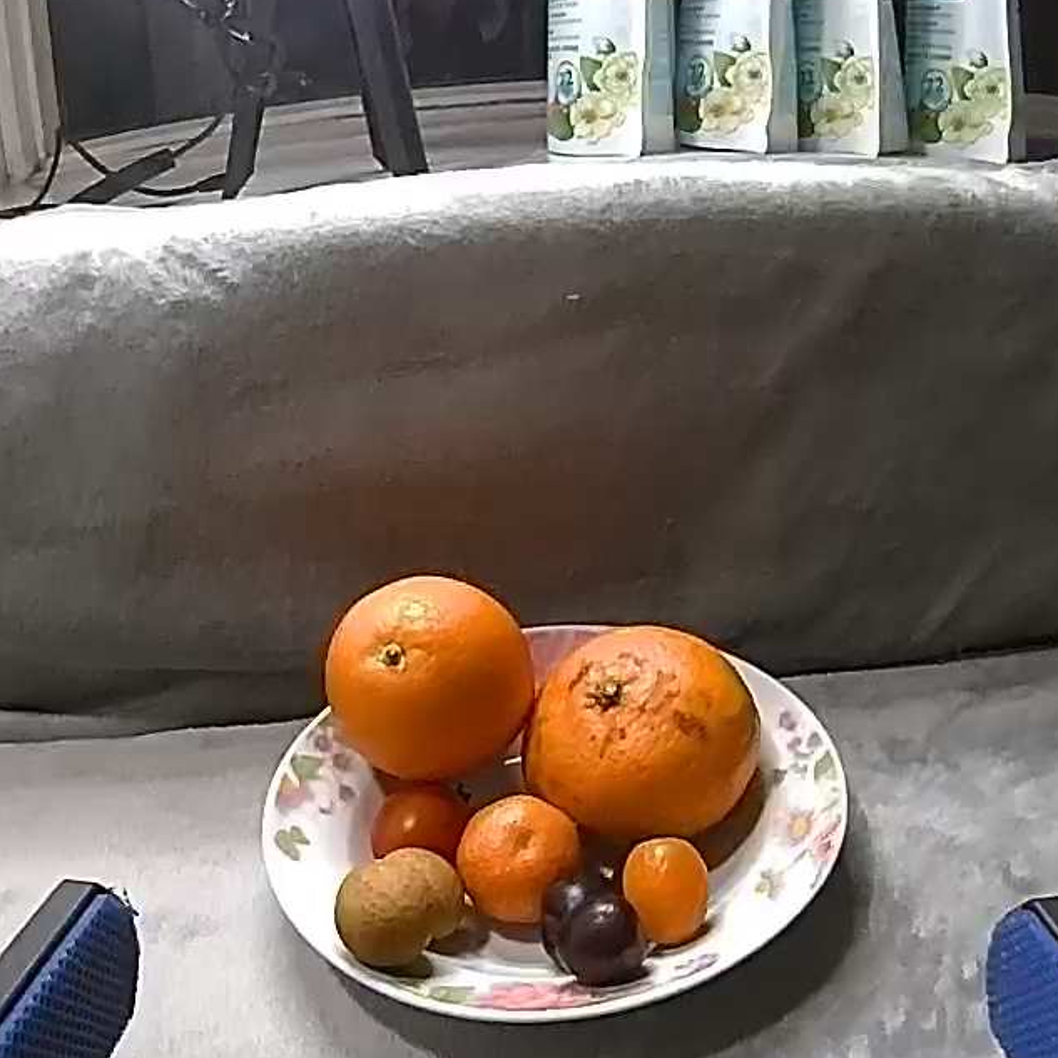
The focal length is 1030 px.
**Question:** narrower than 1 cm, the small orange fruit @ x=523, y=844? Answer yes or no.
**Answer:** No

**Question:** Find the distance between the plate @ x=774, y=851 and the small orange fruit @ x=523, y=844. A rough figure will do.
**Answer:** 7 cm

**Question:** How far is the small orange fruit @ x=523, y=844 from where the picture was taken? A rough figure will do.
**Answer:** 29 cm

